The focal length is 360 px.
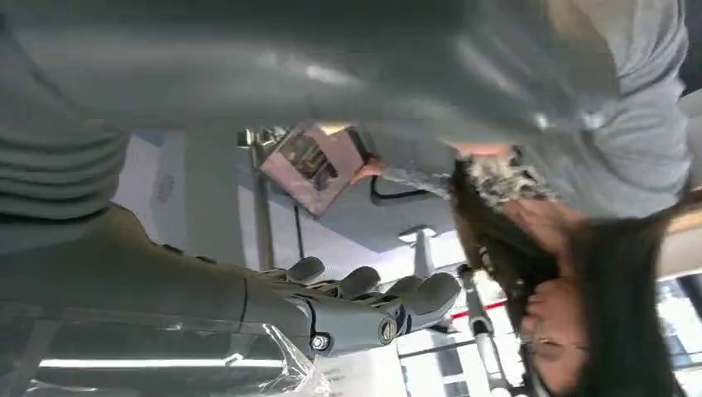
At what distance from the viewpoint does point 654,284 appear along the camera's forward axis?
546mm

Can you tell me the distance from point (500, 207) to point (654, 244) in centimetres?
23.7

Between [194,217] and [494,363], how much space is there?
4.137 feet

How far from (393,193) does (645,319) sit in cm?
64.6

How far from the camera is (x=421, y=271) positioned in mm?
3205

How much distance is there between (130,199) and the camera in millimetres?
2001

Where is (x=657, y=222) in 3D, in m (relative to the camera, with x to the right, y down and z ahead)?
(0.463, 0.032, 0.536)

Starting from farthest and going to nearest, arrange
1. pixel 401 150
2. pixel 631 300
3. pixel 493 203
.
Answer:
pixel 401 150 → pixel 493 203 → pixel 631 300

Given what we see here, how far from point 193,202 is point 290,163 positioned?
41.3 cm

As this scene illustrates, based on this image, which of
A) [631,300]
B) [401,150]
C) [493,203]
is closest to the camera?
[631,300]

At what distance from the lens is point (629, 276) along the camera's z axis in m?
0.546

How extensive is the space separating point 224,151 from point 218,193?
18.0 cm

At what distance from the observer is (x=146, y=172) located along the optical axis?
5.978 feet

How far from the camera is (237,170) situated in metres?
1.210

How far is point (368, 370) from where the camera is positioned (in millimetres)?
4216

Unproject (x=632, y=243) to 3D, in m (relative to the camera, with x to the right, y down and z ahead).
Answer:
(0.435, 0.066, 0.550)

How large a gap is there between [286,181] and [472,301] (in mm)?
1182

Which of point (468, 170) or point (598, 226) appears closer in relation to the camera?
point (598, 226)

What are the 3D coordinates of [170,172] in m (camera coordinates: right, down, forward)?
(-0.552, -0.087, 1.088)

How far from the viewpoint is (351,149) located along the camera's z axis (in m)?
0.943

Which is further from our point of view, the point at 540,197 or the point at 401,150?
the point at 401,150

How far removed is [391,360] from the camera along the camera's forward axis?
14.523ft

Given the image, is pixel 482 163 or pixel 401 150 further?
pixel 401 150
